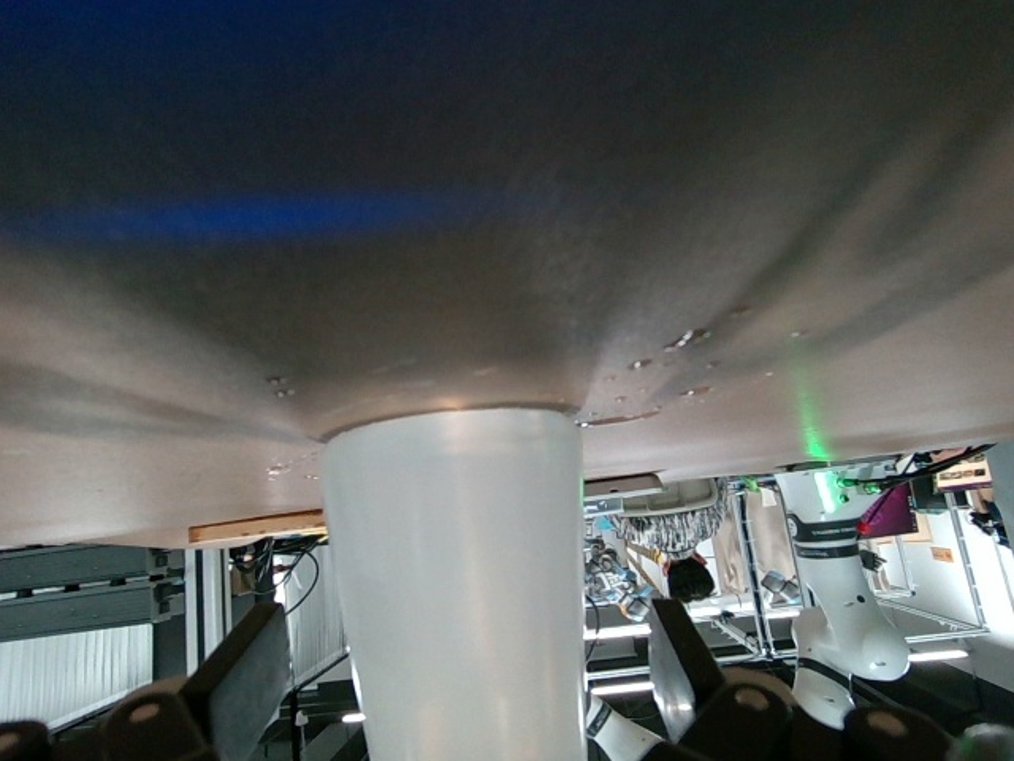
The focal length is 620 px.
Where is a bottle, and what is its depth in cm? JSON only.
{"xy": [452, 555], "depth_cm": 13.7}
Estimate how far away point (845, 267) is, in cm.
7.9
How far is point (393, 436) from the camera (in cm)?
14.2
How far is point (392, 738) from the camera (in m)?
0.137
